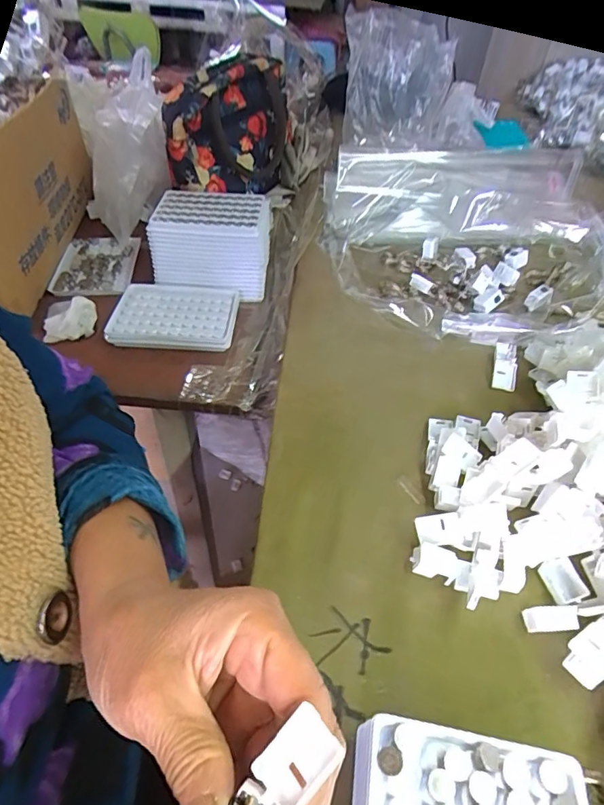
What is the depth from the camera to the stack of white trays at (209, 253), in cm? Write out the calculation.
Opposite edges: (148, 246), (269, 246)
Real span across the line of sight: about 14.6 cm
Span in pixels = 269 - 148 = 121 px
Focal length: about 480 px
Depth = focal length * real span / span in pixels = 480 * 14.6 / 121 = 57.9 cm
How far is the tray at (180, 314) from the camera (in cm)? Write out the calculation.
Opposite edges: (110, 315), (235, 322)
Real span across the line of sight: about 14.0 cm
Span in pixels = sqrt((235 - 110)^2 + (322 - 315)^2) = 125 px
Depth = focal length * real span / span in pixels = 480 * 14.0 / 125 = 53.8 cm
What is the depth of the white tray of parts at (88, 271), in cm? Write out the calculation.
Opposite edges: (47, 290), (139, 238)
Real span across the line of sight: about 13.6 cm
Span in pixels = sqrt((139 - 47)^2 + (290 - 238)^2) = 106 px
Depth = focal length * real span / span in pixels = 480 * 13.6 / 106 = 61.6 cm
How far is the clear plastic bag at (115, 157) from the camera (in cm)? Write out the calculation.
Opposite edges: (99, 79), (124, 245)
Real span across the line of sight: about 21.5 cm
Span in pixels = sqrt((124 - 99)^2 + (245 - 79)^2) = 168 px
Depth = focal length * real span / span in pixels = 480 * 21.5 / 168 = 61.4 cm
